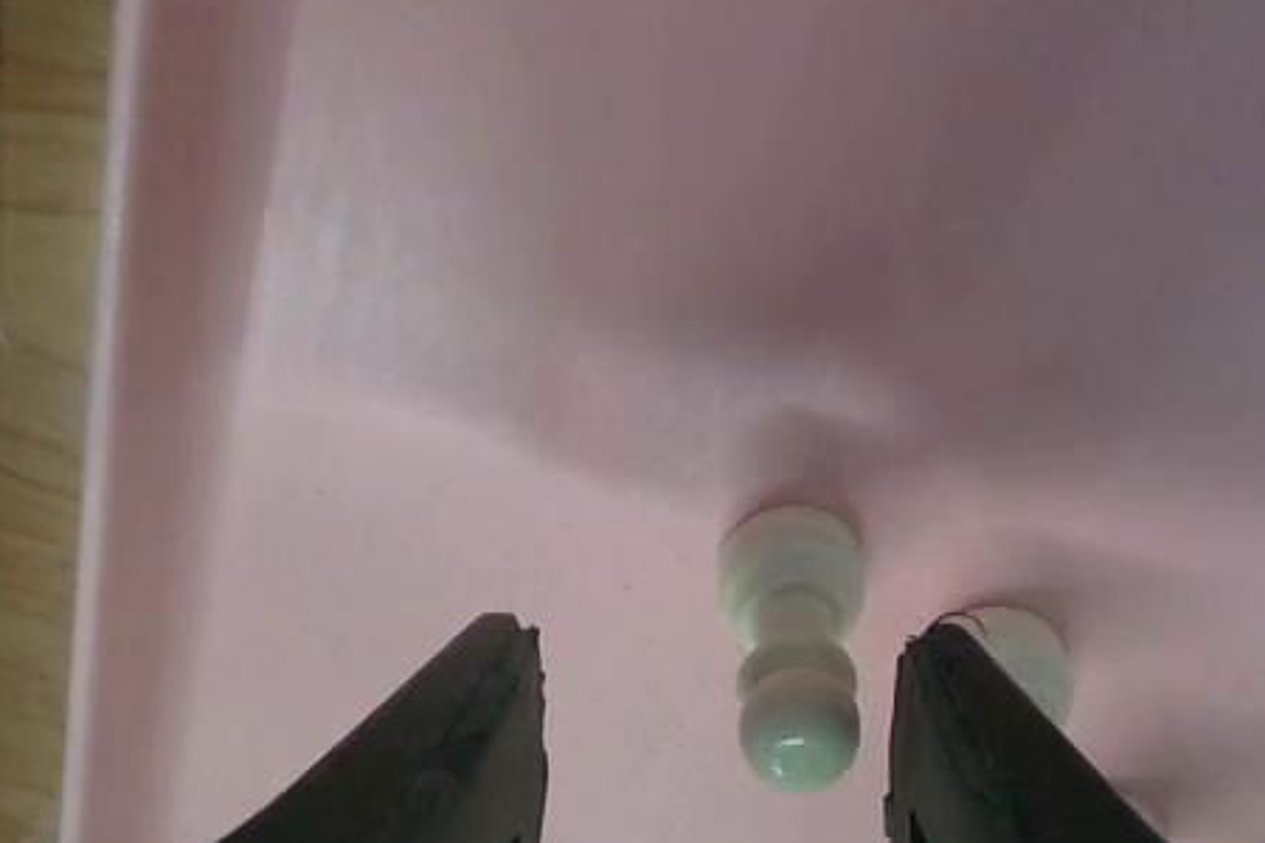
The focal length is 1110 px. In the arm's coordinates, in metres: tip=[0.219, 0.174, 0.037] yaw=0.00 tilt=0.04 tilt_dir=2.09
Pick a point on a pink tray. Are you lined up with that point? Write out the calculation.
Pink tray: at (990, 88)
Where the gripper would land: (730, 602)
Error right in the image: about 0.022 m
Error up in the image: about 0.048 m
Image right, in the arm's axes = (cos(yaw), sin(yaw)) = (cos(0.00), sin(0.00)) = (1.000, 0.000)
Image up, in the arm's axes = (-sin(yaw), cos(yaw)) = (0.000, 1.000)
Move = error right * image right + error up * image up = 0.022 * (1.000, 0.000) + 0.048 * (0.000, 1.000) = (0.022, 0.048) m
Goal = tip + move = (0.219, 0.174) + (0.022, 0.048) = (0.241, 0.222) m
Length of the move = sqrt(0.022^2 + 0.048^2) = 0.053 m
Lined up (within 0.02 m)? 0.053 >= 0.02, so no
